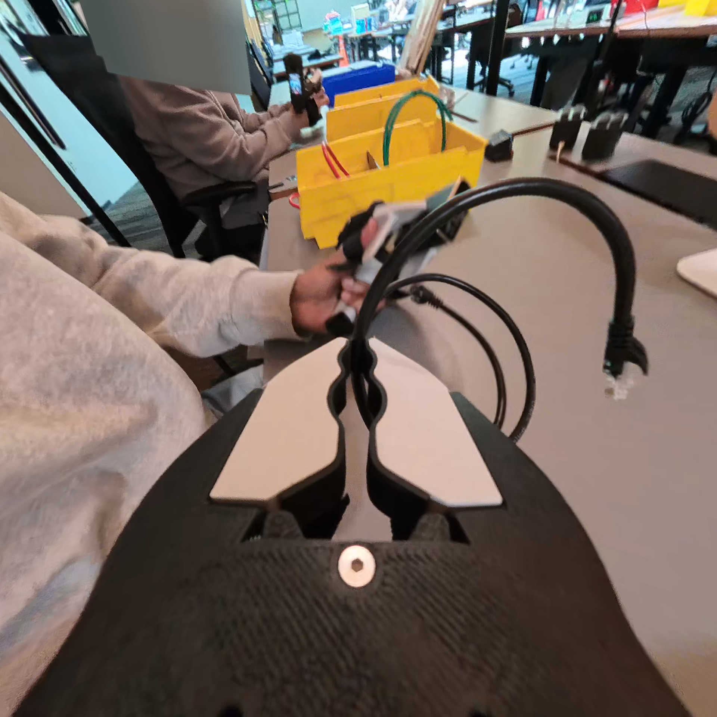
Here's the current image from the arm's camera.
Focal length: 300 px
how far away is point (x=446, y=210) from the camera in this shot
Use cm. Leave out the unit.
10.6
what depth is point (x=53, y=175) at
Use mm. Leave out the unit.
2887
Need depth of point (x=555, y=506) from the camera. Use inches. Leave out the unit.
2.5
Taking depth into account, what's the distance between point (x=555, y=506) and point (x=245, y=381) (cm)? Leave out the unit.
44.1
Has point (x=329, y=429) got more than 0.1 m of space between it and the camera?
no
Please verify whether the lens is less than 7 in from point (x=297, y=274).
no
